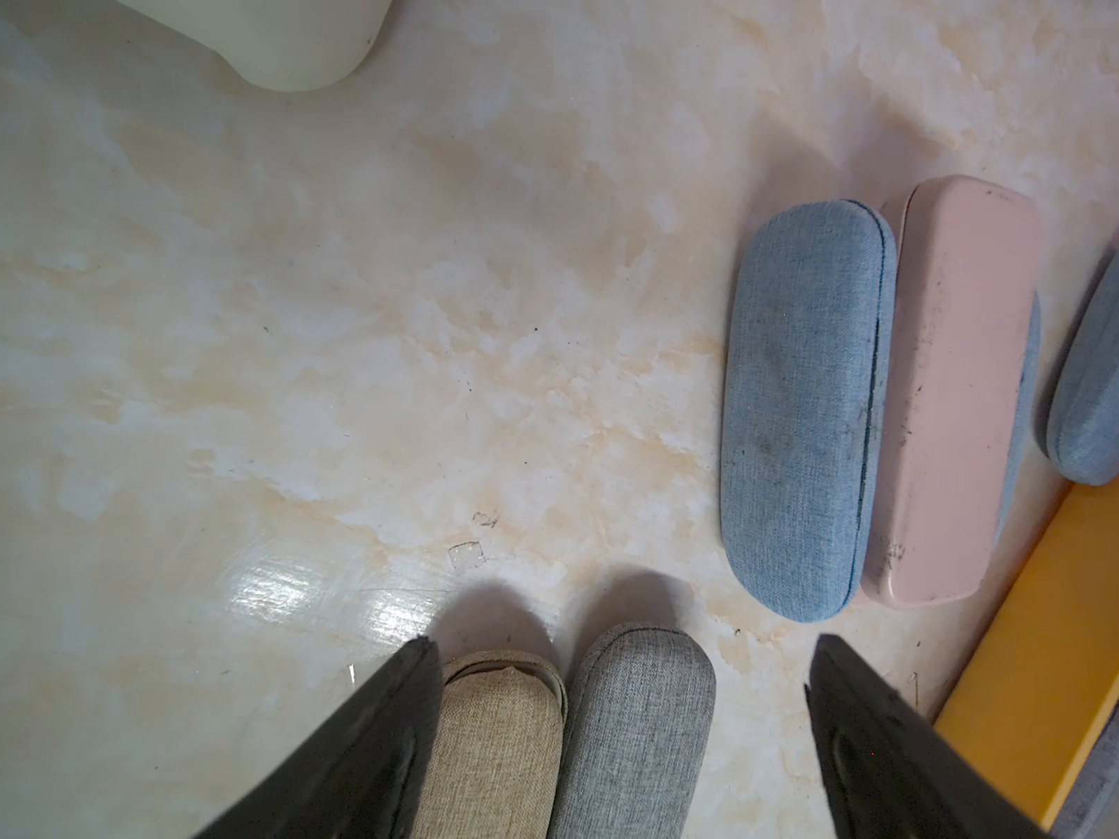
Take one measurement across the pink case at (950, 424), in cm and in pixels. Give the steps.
Physical size ≈ 15.7 cm
Opposite edges: (941, 601), (965, 176)
Size in pixels = √((965 - 941)² + (601 - 176)²) = 426 px
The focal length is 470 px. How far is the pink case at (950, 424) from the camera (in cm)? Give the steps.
Depth = focal length × physical size / size in pixels = 470 × 15.7 / 426 = 17.3 cm
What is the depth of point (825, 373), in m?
0.169
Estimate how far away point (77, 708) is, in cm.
14.8
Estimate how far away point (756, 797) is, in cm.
25.6
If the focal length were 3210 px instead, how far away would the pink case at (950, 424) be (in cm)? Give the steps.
Depth = focal length × physical size / size in pixels = 3210 × 15.7 / 426 = 118.3 cm
